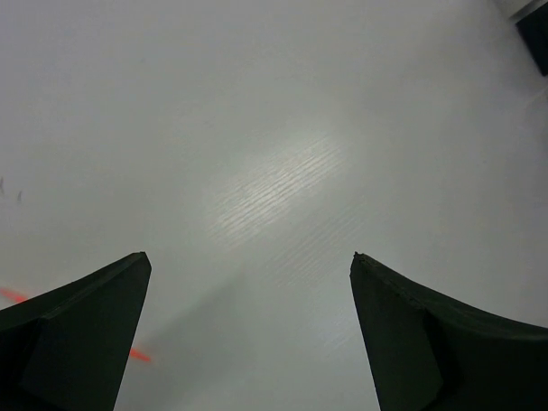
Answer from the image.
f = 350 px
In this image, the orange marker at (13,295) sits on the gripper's left.
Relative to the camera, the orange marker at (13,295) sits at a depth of thirty centimetres.
